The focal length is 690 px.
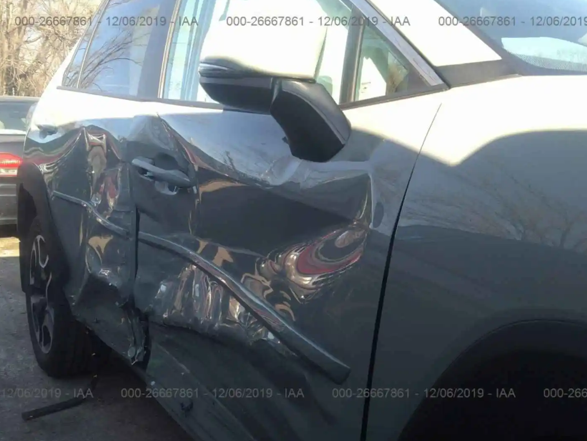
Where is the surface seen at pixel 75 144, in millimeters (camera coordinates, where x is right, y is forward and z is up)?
(-972, 3122, 339)

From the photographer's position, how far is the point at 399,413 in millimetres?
1309

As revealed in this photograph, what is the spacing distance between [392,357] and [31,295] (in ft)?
10.0

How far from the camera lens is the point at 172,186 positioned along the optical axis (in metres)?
2.21

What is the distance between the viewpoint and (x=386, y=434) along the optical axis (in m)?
1.34

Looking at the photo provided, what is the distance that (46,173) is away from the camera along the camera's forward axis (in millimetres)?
3439

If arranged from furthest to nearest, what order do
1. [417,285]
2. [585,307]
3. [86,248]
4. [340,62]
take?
1. [86,248]
2. [340,62]
3. [417,285]
4. [585,307]

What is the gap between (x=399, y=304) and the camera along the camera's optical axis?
130 centimetres

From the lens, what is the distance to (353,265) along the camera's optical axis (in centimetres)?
142

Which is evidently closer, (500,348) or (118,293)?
(500,348)

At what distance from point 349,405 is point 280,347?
0.96 ft

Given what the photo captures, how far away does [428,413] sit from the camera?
1249 mm

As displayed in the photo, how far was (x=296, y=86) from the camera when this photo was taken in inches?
60.9

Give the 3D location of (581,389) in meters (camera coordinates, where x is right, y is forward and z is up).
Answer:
(0.44, 1.01, -0.25)

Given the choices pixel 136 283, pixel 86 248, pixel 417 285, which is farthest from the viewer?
pixel 86 248

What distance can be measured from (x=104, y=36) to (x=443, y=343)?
9.41 feet

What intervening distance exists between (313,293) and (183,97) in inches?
44.2

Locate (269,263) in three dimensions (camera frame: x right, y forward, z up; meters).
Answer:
(-0.06, 1.73, -0.11)

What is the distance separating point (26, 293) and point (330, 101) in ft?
9.64

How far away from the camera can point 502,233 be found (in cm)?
114

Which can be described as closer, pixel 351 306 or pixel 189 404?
pixel 351 306

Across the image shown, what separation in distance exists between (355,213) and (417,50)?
0.40m

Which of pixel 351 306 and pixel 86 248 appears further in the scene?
pixel 86 248
